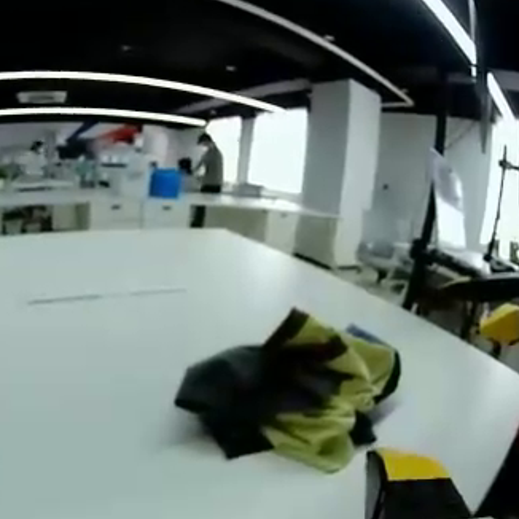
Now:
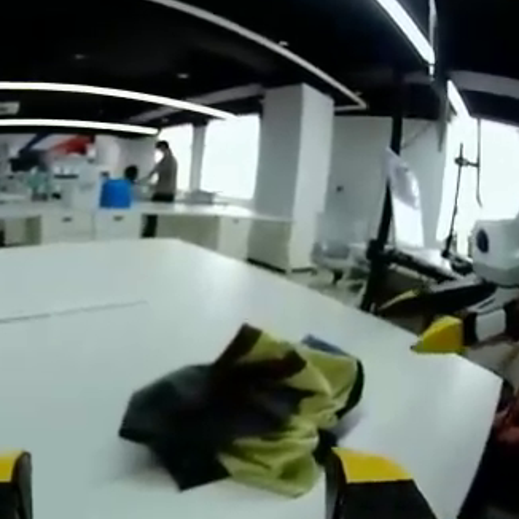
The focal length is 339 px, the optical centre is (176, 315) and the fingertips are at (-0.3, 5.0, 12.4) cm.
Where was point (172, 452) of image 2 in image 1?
[221, 425]
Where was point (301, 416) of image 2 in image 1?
[341, 397]
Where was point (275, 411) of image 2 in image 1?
[317, 390]
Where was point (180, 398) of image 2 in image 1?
[234, 375]
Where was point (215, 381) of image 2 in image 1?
[265, 361]
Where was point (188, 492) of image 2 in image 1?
[234, 462]
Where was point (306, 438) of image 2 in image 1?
[344, 417]
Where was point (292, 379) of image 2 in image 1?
[333, 362]
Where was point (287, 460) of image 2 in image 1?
[325, 437]
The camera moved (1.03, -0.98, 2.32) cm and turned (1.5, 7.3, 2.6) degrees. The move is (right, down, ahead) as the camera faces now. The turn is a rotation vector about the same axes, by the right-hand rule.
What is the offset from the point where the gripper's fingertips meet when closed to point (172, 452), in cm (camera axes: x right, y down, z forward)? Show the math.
Same point in image 1: (221, 425)
Lens distortion: too large to triangulate
Estimated depth ≈ 26.1 cm
Right of the camera ≈ -0.3 cm
Down from the camera ≈ 11.2 cm
From the fingertips = (right, down, depth) − fingertips = (-0.3, 11.2, 26.1) − (-0.3, 5.0, 12.4) = (0.0, 6.2, 13.7) cm
Would the fingertips close on that exact spot? no
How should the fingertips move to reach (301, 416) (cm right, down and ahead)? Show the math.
Same point in image 1: (341, 397)
Lens distortion: noticeable, but triangulation still works here
Corrected for the turn = (341, 397) rotated by (-1.5, -7.3, -2.6) degrees = (295, 396)
Disparity in y = 396 − 416 = -20 px
Pixels from centre = 396 − 315 = 81 px
Depth = (focal length × move down − pixels from centre × move ahead) / disparity = (339 × (-0.98) − 81 × 2.32) / (-20) = (-332.22 − 187.92) / (-20) = -520.14 / (-20) = 26.0 cm
Right of the camera ≈ 10.4 cm
Down from the camera ≈ 8.4 cm
From the fingertips = (right, down, depth) − fingertips = (10.4, 8.4, 26.0) − (-0.3, 5.0, 12.4) = (10.7, 3.4, 13.6) cm
Would the fingertips close on that exact spot? no
